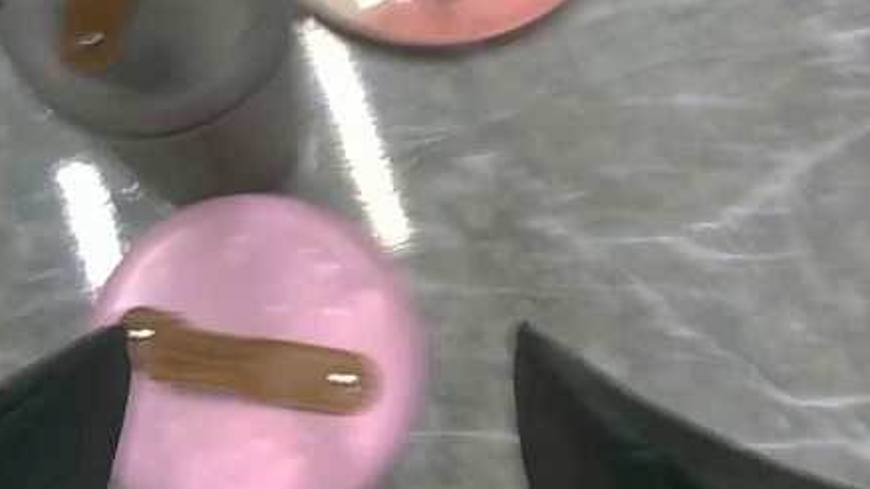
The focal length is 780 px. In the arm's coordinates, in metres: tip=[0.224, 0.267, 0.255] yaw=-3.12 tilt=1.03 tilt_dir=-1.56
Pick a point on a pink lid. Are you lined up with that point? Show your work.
Pink lid: at (263, 362)
Where the gripper would land if lowered straight down: (326, 353)
Gap right in the image ≈ -0.018 m
Gap up in the image ≈ -0.003 m
Image right, in the arm's axes = (cos(yaw), sin(yaw)) = (cos(-3.12), sin(-3.12)) = (-1.000, -0.022)
Image up, in the arm's axes = (-sin(yaw), cos(yaw)) = (0.022, -1.000)
Move = gap right * image right + gap up * image up = -0.018 * (-1.000, -0.022) + (-0.003) * (0.022, -1.000) = (0.018, 0.003) m
Goal = tip + move = (0.224, 0.267) + (0.018, 0.003) = (0.242, 0.270) m
Distance to move = sqrt(0.018^2 + 0.003^2) = 0.018 m
Lined up (within 0.02 m)? 0.018 < 0.02, so yes
